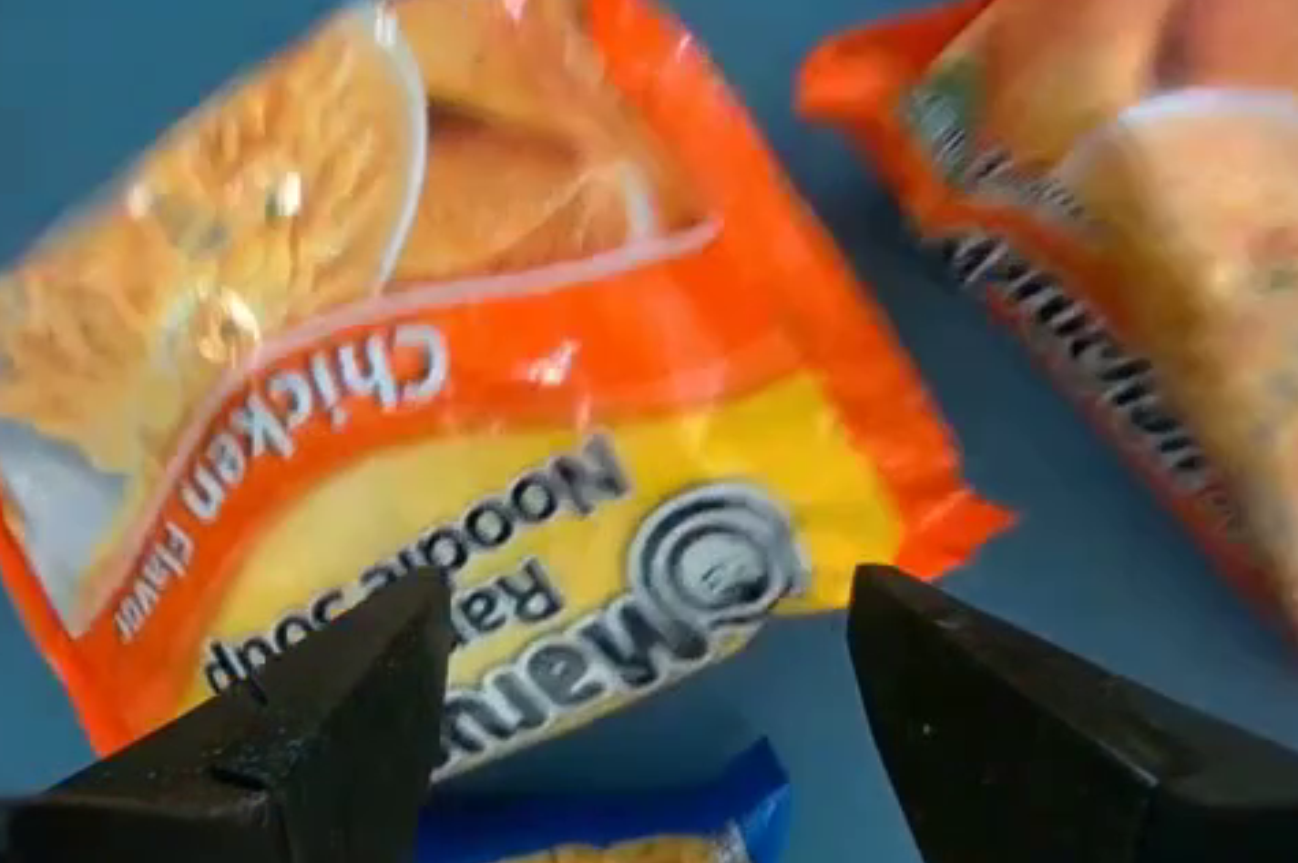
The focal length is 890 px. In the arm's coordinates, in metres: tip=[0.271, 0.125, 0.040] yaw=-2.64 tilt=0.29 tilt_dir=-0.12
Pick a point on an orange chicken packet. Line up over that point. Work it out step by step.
Orange chicken packet: at (471, 424)
Spot straight below the gripper: (679, 593)
Gap right in the picture ≈ -0.026 m
Gap up in the picture ≈ 0.021 m
Picture right, in the arm's axes = (cos(yaw), sin(yaw)) = (cos(-2.64), sin(-2.64)) = (-0.877, -0.481)
Picture up, in the arm's axes = (-sin(yaw), cos(yaw)) = (0.481, -0.877)
Move = gap right · picture right + gap up · picture up = -0.026 · (-0.877, -0.481) + 0.021 · (0.481, -0.877) = (0.033, -0.006) m
New position = tip + move = (0.271, 0.125) + (0.033, -0.006) = (0.304, 0.119) m
Length of the move = √(0.033² + (-0.006)²) = 0.034 m
Lined up to begin with (within 0.02 m)? 0.034 ≥ 0.02, so no
